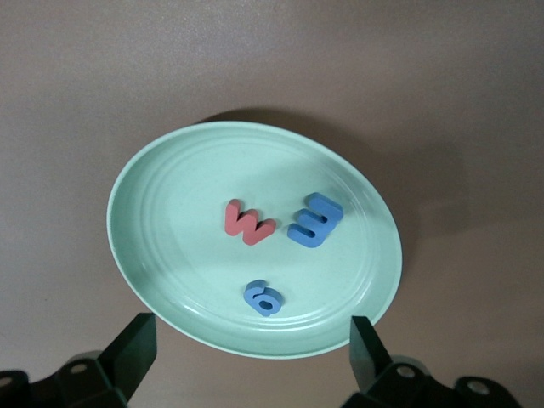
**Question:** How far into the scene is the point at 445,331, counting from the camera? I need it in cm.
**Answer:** The depth is 26.2cm.

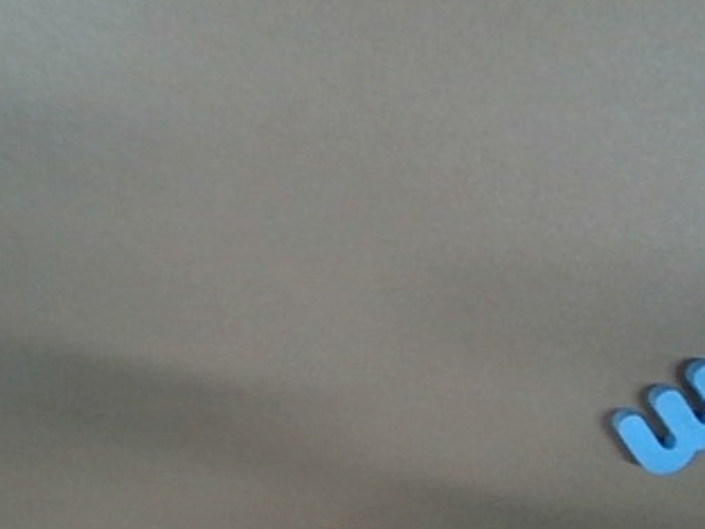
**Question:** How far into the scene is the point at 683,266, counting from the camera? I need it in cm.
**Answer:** The depth is 26.7cm.

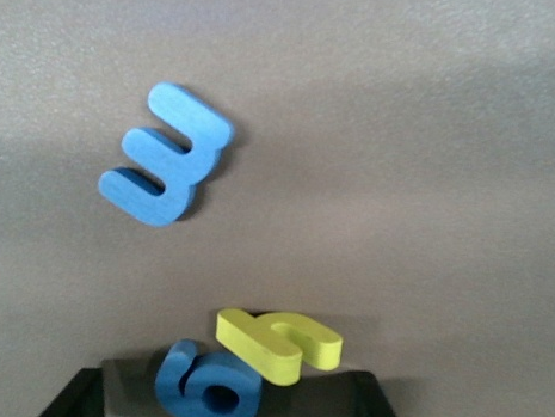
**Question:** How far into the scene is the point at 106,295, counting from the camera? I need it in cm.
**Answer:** The depth is 14.1cm.

